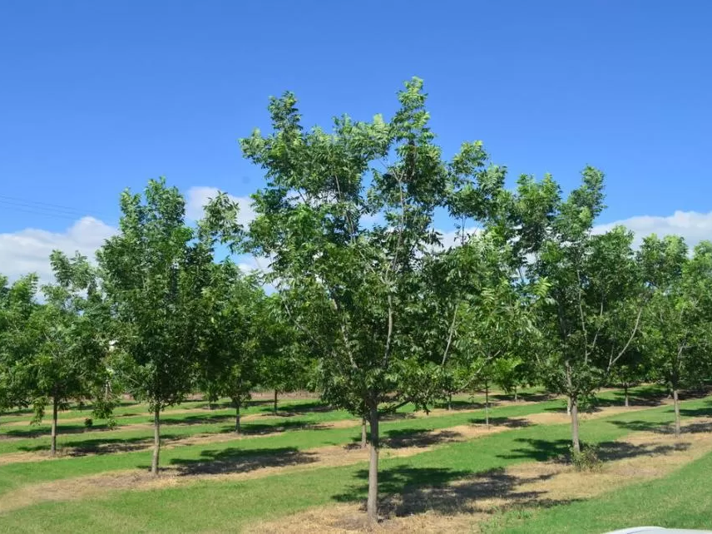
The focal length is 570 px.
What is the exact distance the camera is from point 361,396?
1232cm

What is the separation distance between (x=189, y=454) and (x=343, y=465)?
25.6 feet

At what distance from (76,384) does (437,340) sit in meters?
19.6

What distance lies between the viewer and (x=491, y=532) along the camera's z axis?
1151cm

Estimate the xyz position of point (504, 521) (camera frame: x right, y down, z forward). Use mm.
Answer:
(3217, 5527, 12501)

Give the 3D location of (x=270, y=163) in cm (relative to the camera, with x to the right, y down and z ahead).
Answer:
(-197, -239, 1320)

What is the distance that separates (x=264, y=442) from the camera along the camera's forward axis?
1148 inches

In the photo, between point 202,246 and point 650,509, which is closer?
point 650,509

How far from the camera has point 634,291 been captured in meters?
20.7

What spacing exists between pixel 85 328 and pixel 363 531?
12.7 metres

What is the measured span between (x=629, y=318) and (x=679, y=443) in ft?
29.1

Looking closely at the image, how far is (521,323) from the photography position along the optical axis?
11542mm

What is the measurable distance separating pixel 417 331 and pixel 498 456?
1372 cm

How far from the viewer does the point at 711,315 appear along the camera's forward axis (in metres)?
32.1

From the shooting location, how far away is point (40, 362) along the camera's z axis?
23707 mm

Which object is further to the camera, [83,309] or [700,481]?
[83,309]

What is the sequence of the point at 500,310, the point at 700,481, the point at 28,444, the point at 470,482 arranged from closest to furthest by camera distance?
the point at 500,310 → the point at 700,481 → the point at 470,482 → the point at 28,444

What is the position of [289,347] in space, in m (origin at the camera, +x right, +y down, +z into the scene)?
(-1.53, 1.86, 13.24)

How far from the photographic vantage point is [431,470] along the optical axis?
67.3 ft

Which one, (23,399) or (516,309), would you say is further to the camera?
(23,399)

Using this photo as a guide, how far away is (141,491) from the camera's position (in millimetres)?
17053

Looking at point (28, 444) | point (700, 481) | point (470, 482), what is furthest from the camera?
point (28, 444)

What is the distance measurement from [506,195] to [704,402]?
3922 centimetres
